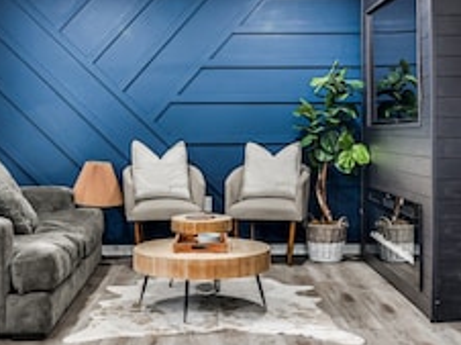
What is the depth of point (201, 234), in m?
4.750
